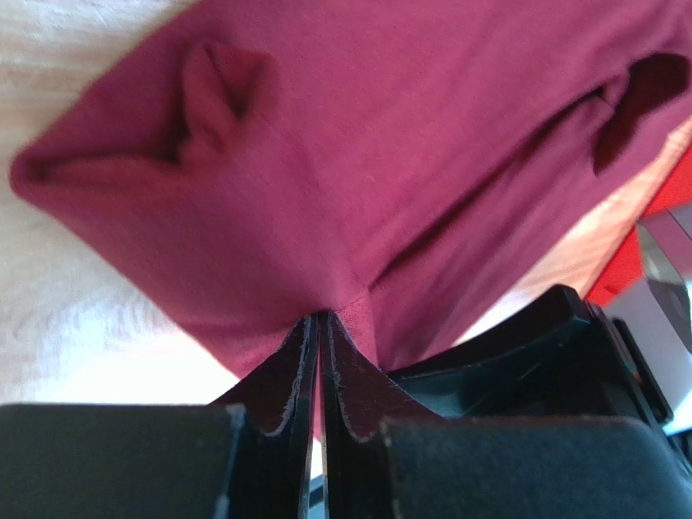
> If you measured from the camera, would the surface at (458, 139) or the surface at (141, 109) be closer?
The surface at (141, 109).
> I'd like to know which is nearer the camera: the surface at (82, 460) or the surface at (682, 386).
The surface at (82, 460).
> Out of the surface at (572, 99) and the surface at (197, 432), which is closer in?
The surface at (197, 432).
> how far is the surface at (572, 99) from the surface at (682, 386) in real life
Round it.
12 cm.
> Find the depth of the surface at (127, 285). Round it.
13 cm.
